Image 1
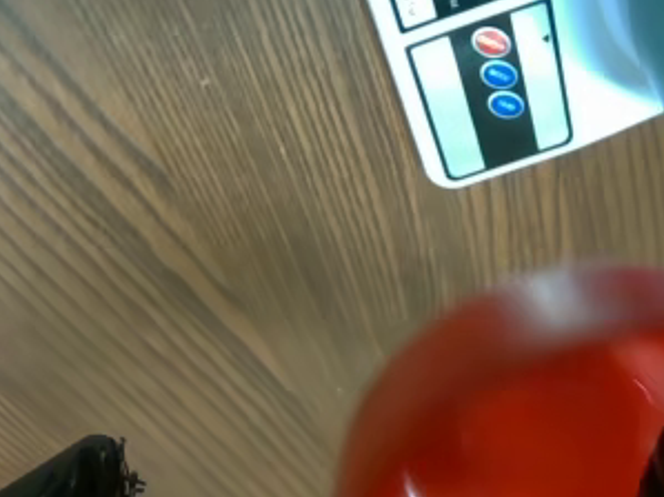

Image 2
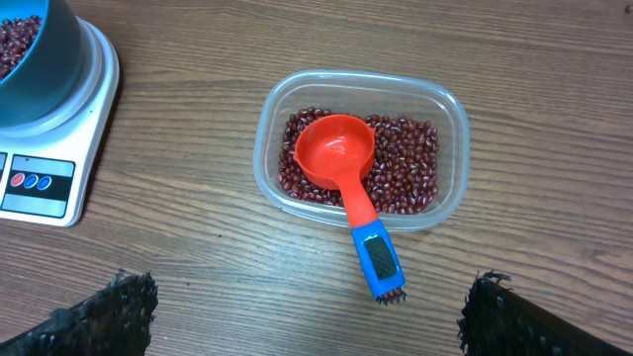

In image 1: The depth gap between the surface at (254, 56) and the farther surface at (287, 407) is 0.129 meters.
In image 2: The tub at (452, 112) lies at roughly 0.245 meters from the camera.
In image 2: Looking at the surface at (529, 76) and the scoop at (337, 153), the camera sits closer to the scoop at (337, 153).
